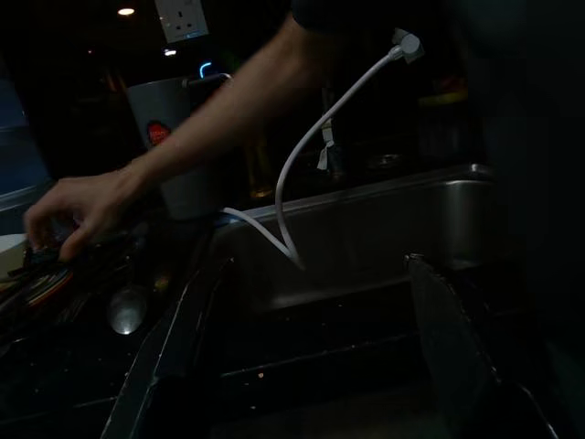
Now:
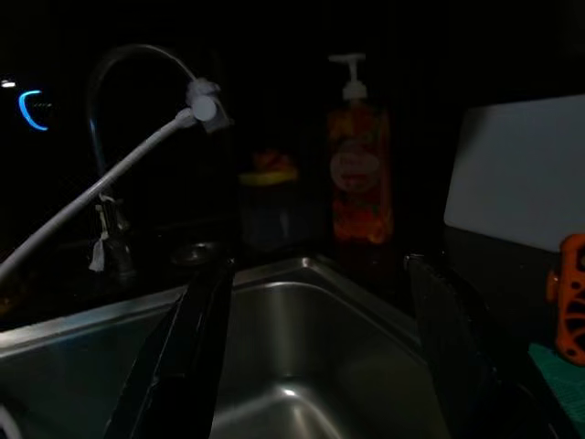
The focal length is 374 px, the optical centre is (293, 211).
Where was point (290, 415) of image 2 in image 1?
hidden
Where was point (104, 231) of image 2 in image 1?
[330, 141]
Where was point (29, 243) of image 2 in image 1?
[302, 142]
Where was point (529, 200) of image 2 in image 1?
out of view
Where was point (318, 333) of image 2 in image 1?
[487, 216]
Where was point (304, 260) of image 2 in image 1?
[474, 165]
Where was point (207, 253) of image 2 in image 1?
[394, 161]
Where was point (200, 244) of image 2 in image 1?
[387, 155]
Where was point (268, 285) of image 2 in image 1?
[444, 182]
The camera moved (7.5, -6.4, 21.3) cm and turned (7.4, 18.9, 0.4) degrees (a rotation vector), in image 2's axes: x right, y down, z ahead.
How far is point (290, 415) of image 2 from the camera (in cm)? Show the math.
Match in image 1: hidden, so can't triangulate
Depth ≈ 50.6 cm
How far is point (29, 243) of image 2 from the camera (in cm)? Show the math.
Match in image 1: (302, 142)
Lens distortion: small
With the camera's turn undone = (302, 142) rotated by (-7.4, -18.9, -0.4) degrees = (175, 190)
Shift in x = 175 − 29 = 146 px
Pixels from centre = 175 − 293 = -118 px
Depth = (focal length × move right − pixels from centre × move ahead) / shift = (374 × 7.5 − (-118) × 21.3) / 146 = (2805 − (-2513.4)) / 146 = 5318.4 / 146 = 36.4 cm
